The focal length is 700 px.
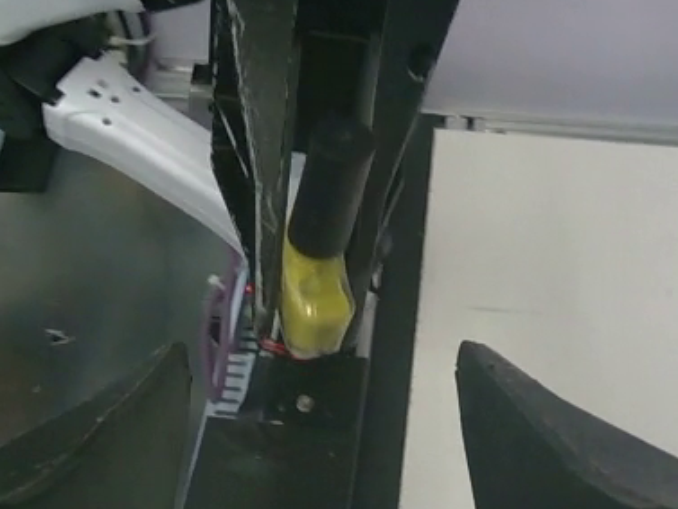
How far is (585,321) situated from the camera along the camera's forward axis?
609mm

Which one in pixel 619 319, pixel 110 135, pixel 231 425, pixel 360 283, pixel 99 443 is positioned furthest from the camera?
pixel 619 319

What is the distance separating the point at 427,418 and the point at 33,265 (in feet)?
1.298

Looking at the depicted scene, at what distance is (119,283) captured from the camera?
0.647m

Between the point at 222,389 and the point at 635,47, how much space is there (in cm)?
51.2

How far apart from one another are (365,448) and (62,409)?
25.7 centimetres

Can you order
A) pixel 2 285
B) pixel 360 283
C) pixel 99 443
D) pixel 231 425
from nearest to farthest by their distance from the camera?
pixel 99 443
pixel 360 283
pixel 231 425
pixel 2 285

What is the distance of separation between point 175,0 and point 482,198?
1.378ft

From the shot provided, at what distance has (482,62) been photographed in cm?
73.6

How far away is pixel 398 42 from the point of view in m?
0.190

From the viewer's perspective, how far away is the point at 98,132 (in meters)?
0.485

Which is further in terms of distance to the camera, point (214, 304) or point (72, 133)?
point (214, 304)

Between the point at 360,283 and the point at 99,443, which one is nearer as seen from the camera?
the point at 99,443

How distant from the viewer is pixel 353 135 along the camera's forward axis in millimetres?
154

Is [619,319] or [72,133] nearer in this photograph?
[72,133]

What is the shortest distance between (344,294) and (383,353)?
1.410 ft

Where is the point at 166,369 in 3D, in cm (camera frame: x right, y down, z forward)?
(-3.2, 2.1, 12.8)

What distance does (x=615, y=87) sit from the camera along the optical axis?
0.734 metres

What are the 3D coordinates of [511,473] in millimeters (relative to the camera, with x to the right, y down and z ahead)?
(27, 34, 108)

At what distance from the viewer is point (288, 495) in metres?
0.534

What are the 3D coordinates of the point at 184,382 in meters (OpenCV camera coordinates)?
(-0.032, 0.026, 0.144)

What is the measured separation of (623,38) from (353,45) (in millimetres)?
577

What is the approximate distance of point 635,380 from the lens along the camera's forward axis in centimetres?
57.6
